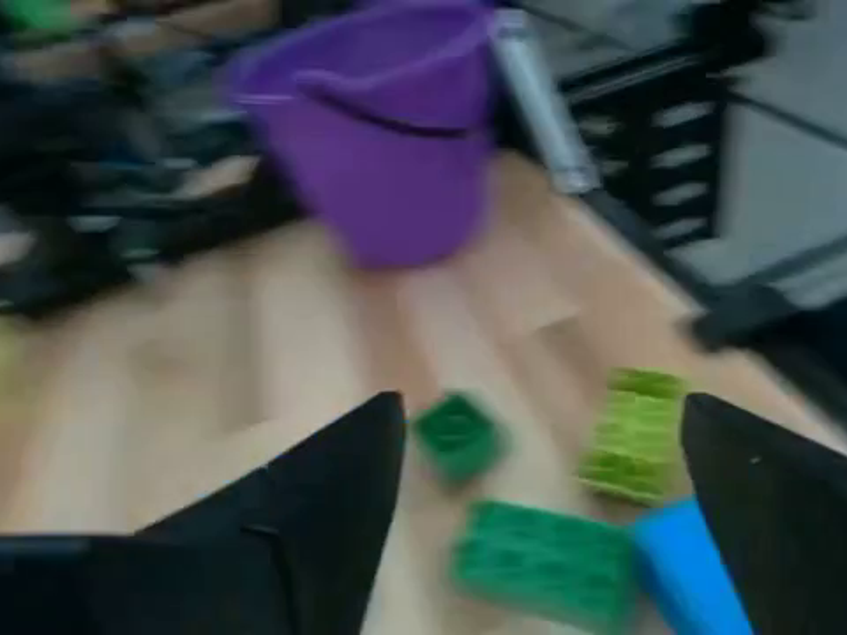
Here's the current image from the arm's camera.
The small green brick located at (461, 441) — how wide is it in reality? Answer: 3.2 cm.
